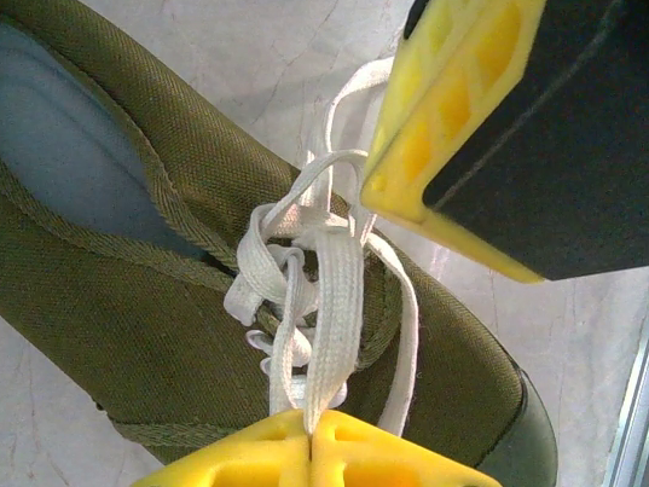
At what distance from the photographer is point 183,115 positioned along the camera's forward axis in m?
0.129

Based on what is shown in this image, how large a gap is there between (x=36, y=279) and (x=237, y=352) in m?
0.058

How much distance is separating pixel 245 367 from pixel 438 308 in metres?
0.063

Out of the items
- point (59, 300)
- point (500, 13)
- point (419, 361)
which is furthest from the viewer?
point (419, 361)

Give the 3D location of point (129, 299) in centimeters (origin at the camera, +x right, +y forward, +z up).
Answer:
(-5.4, 12.9, -1.5)

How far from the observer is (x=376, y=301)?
14.2 cm

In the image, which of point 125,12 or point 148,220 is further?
point 125,12

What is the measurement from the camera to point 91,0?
0.170m

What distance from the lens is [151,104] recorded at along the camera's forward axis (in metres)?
0.126

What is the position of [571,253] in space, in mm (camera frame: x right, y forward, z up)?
(42, 82, -2)

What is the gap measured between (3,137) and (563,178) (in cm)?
15.4

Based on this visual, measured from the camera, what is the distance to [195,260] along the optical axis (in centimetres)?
13.0

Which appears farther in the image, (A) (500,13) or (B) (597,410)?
(B) (597,410)

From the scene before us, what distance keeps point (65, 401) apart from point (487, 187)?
16.5 centimetres

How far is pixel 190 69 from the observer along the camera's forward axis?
0.177 metres

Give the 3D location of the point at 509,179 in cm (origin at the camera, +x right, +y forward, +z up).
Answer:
(2.5, 6.6, 0.9)

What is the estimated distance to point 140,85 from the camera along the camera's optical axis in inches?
4.99

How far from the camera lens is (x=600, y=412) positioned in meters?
0.211

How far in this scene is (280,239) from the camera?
11.8 centimetres

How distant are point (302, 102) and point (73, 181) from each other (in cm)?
8.8

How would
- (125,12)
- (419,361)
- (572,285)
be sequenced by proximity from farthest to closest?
(572,285), (125,12), (419,361)

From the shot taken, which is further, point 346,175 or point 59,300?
point 346,175

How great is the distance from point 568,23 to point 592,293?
187 mm
